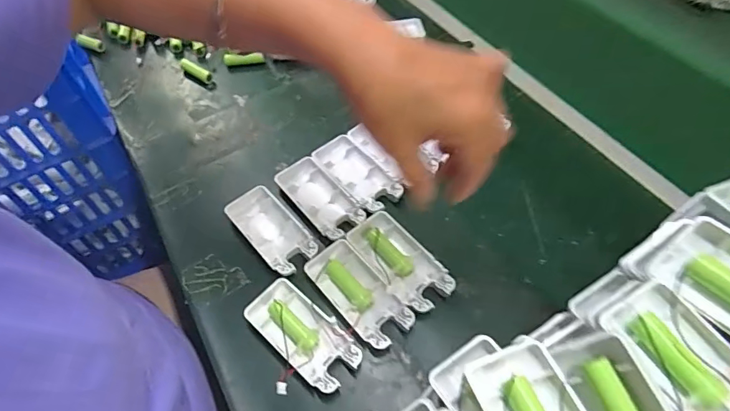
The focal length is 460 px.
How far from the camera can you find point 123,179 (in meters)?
0.550

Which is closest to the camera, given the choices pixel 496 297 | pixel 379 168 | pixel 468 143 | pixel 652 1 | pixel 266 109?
pixel 468 143

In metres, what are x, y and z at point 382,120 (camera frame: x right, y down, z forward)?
(0.009, -0.049, 0.262)

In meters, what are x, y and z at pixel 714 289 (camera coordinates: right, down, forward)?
(0.183, 0.044, 0.261)

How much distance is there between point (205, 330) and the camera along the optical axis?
14.42 inches

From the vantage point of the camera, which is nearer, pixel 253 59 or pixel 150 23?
pixel 150 23

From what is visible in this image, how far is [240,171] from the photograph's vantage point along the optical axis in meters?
0.463

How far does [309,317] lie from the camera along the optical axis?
1.217 ft

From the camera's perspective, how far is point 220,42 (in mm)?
295

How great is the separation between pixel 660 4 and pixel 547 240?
49.7 centimetres

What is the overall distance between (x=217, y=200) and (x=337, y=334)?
0.607 ft

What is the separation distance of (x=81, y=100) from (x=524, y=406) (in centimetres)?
47.8

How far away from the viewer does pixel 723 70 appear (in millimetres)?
578

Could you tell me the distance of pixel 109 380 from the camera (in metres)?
0.241

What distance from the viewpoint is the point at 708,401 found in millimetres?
237

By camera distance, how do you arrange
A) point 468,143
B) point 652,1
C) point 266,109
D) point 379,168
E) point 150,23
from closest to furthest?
point 468,143 < point 150,23 < point 379,168 < point 266,109 < point 652,1

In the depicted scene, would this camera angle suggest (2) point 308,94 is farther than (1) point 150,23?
Yes

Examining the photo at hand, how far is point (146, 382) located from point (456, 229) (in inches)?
10.89

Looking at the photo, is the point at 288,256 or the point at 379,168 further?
the point at 379,168

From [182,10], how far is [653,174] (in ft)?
1.455

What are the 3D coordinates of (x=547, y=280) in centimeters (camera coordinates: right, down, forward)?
(15.0, 6.2, 39.6)

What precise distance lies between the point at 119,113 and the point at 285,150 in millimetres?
218

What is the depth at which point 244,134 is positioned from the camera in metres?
0.494
